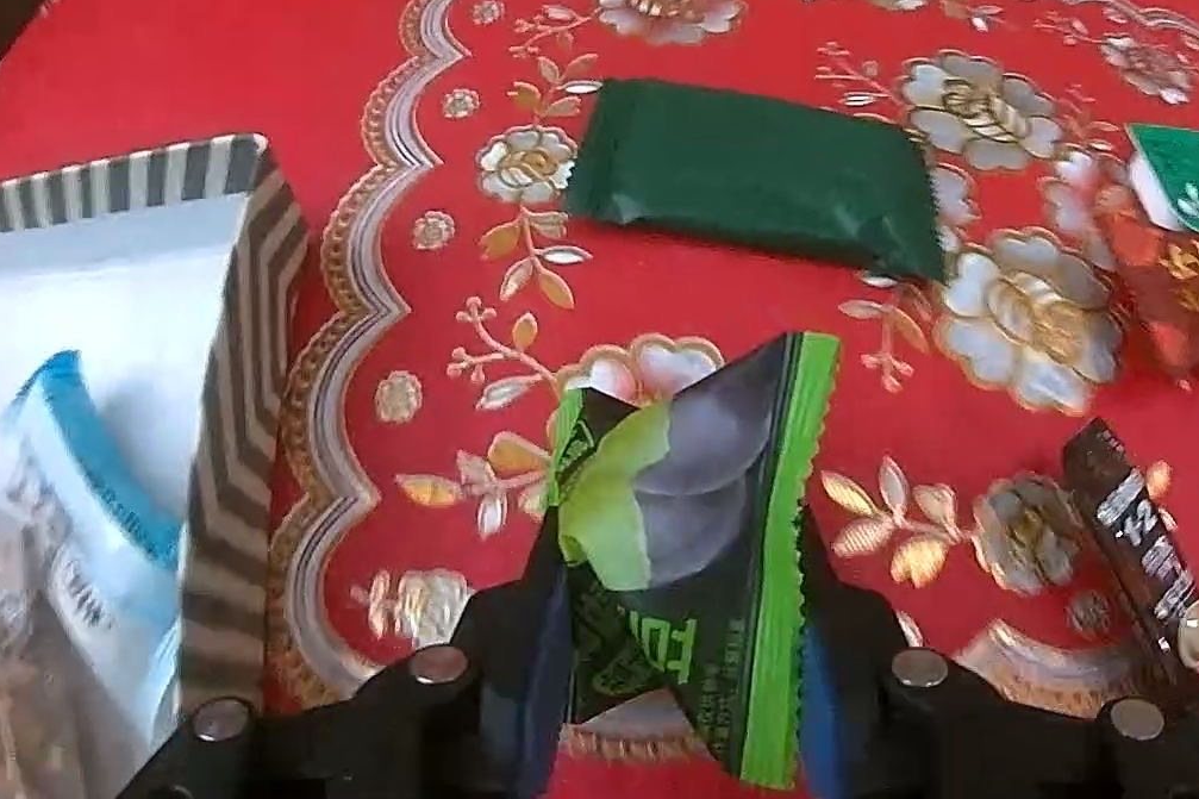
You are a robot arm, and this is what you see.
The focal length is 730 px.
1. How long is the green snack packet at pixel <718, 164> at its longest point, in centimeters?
Around 9.4 centimeters.
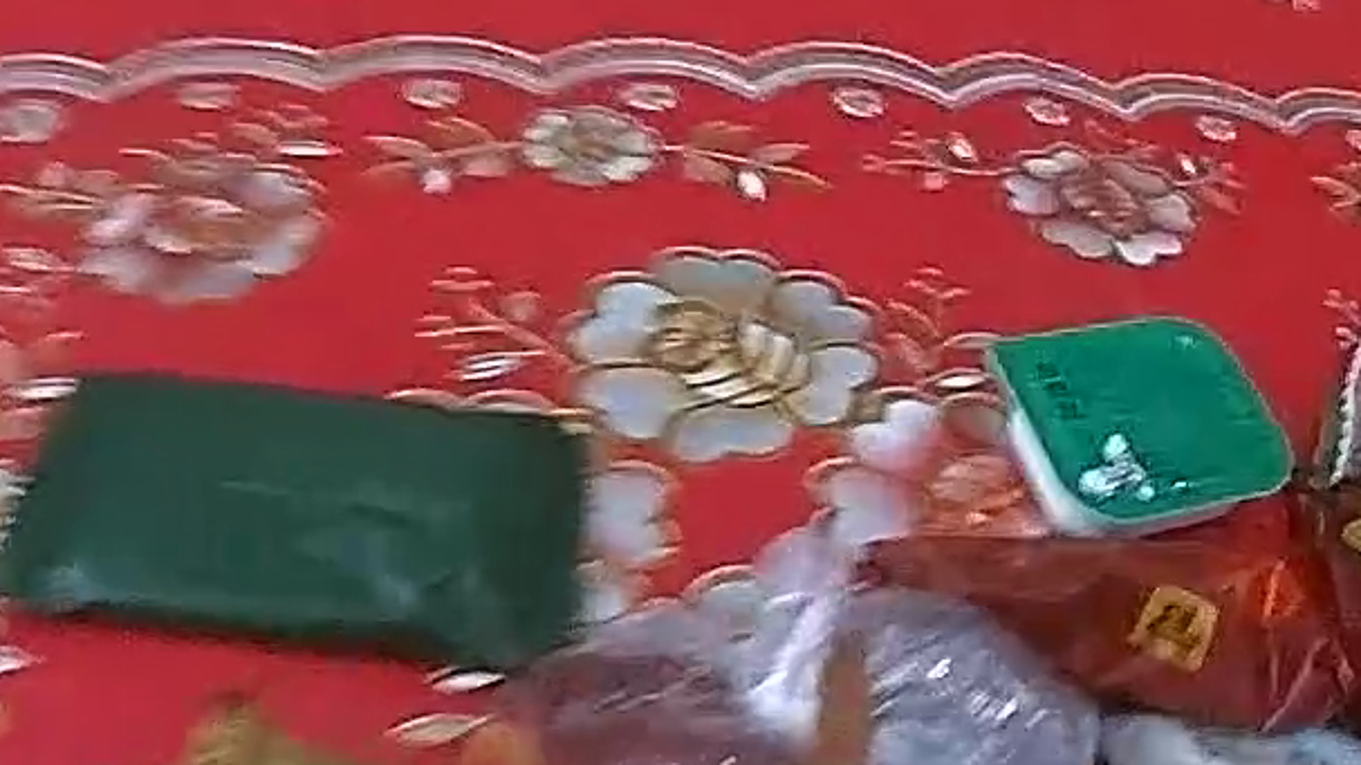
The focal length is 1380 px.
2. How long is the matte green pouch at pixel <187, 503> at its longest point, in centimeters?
Around 9.3 centimeters.
